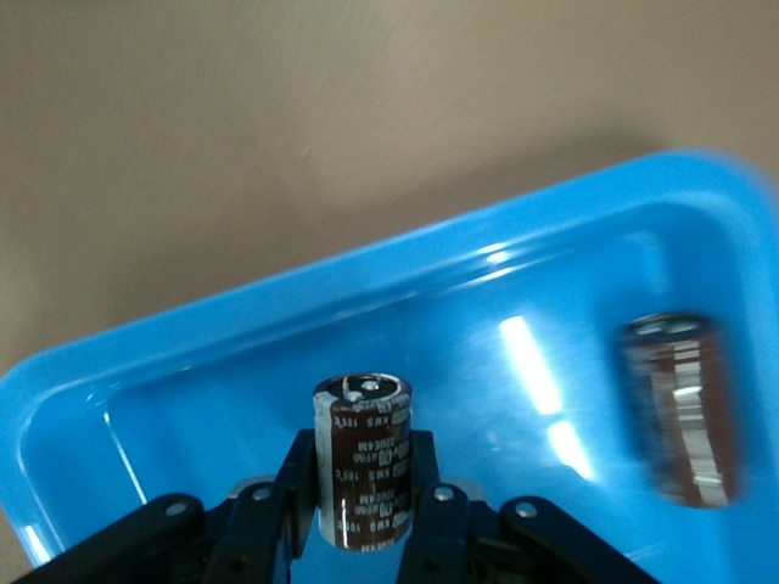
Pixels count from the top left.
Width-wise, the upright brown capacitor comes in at 1.1 inches.
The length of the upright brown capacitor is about 2.0 inches.
